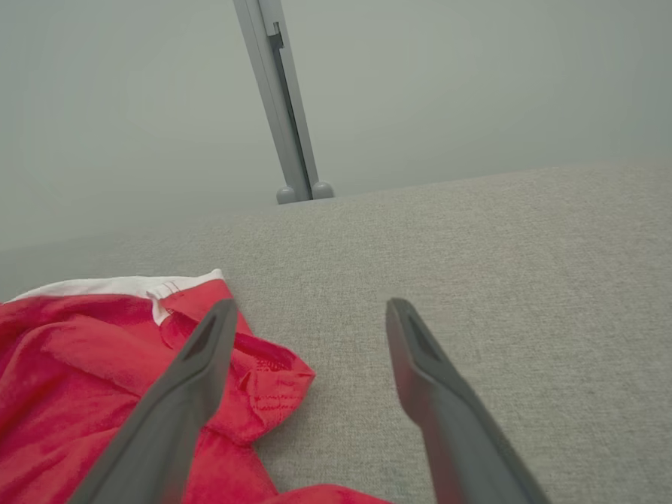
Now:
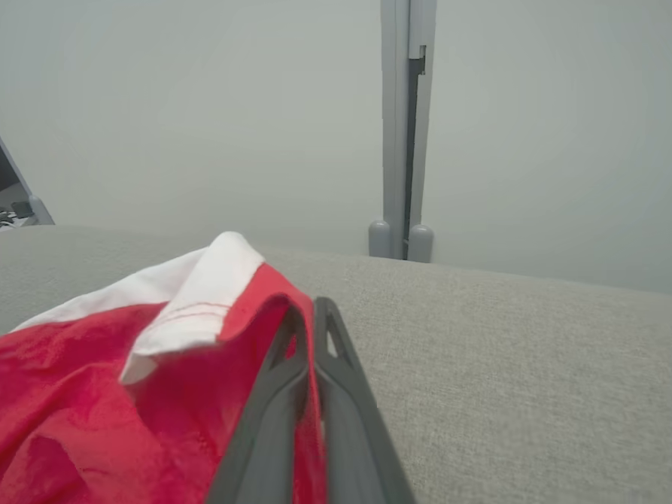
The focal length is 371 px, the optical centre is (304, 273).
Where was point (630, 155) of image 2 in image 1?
[463, 82]
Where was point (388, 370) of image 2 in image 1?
[285, 267]
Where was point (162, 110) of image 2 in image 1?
[51, 129]
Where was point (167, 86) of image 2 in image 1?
[50, 105]
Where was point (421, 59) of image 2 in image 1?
[277, 34]
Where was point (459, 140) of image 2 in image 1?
[329, 99]
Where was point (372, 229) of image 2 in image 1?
[279, 195]
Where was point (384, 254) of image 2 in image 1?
hidden
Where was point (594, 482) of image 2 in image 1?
[429, 287]
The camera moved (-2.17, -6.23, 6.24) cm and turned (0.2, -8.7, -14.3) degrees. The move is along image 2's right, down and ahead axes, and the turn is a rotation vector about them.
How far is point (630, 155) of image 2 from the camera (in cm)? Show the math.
In image 1: (463, 82)
Lens distortion: too large to triangulate
Depth by eye ≈ 45.9 cm
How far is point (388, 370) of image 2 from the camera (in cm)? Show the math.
In image 1: (285, 267)
Lens distortion: small
Without the rotation = (285, 267) rotated by (-0.2, 8.7, 14.3) degrees = (343, 271)
Disparity in y = 271 − 370 = -99 px
Pixels from centre = 271 − 273 = -2 px
Depth = (focal length × move down − pixels from centre × move ahead) / disparity = (371 × (-6.23) − (-2) × 6.24) / (-99) = (-2311.33 − (-12.48)) / (-99) = -2298.85 / (-99) = 23.2 cm
